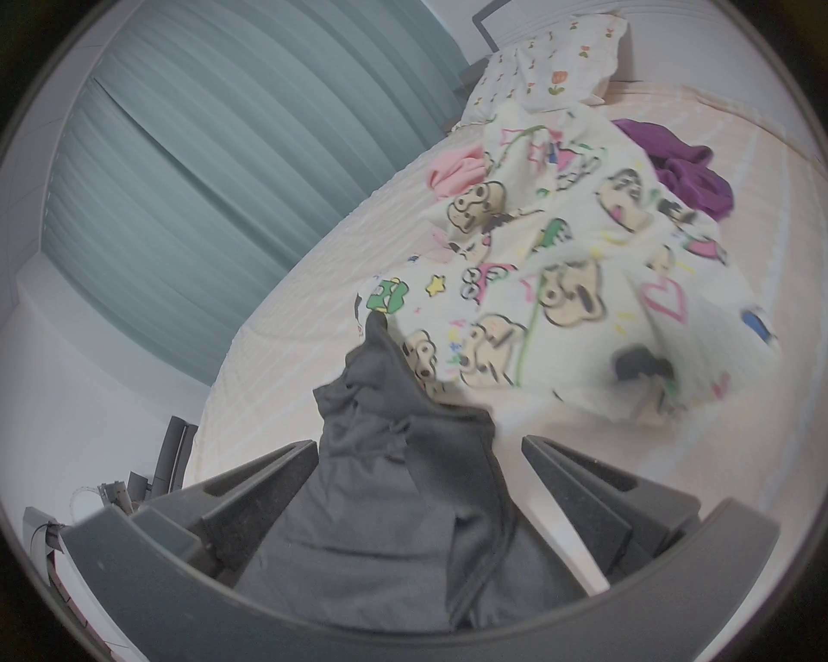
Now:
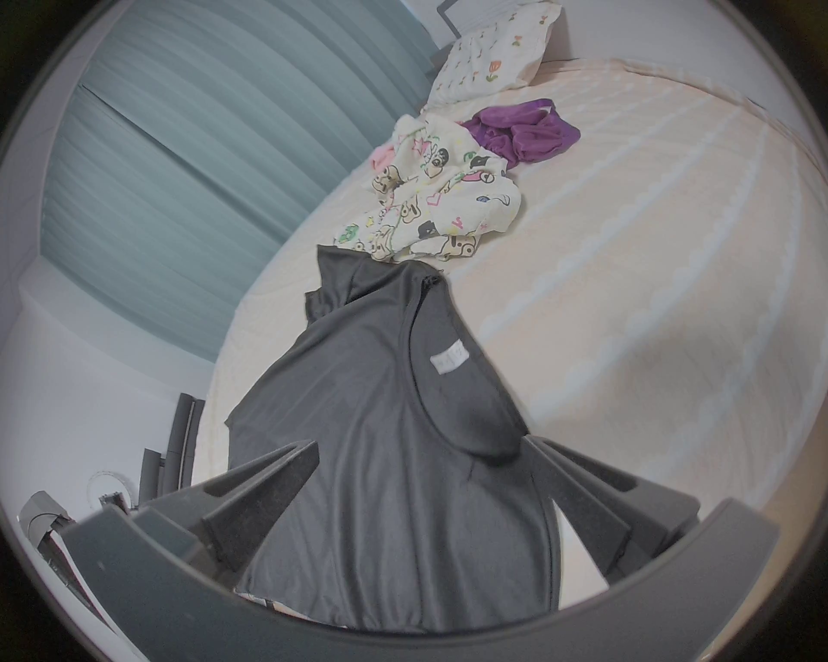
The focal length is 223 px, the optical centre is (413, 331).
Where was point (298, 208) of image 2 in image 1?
[309, 231]
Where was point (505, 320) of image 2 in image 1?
out of view
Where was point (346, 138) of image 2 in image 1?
[366, 156]
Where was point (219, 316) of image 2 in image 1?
[218, 340]
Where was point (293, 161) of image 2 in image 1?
[306, 178]
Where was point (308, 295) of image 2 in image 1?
[316, 392]
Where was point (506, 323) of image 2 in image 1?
out of view
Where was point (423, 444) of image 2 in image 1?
out of view
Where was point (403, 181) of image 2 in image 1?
[509, 216]
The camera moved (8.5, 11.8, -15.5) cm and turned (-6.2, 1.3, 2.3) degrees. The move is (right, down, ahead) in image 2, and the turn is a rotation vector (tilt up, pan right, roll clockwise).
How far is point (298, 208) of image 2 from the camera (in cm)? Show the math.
Match in image 1: (309, 231)
Lens distortion: too large to triangulate
Estimated depth ~ 126.7 cm
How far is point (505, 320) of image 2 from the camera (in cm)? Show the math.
Match in image 1: out of view, so can't triangulate
Estimated depth ~ 17.8 cm
